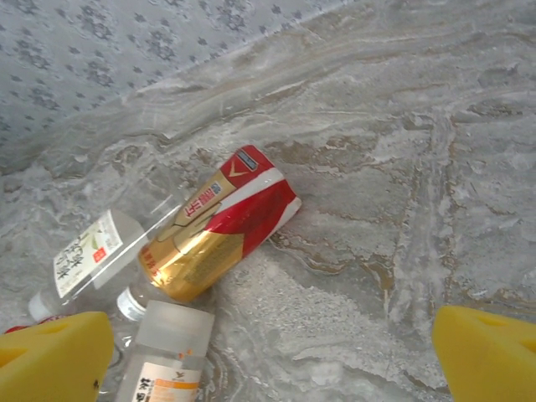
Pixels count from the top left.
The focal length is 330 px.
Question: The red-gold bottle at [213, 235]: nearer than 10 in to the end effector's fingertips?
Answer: Yes.

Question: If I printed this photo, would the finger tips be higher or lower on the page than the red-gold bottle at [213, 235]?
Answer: Lower.

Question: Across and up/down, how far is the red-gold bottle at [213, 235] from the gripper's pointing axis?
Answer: Left by 1.7 in, down by 2.5 in.

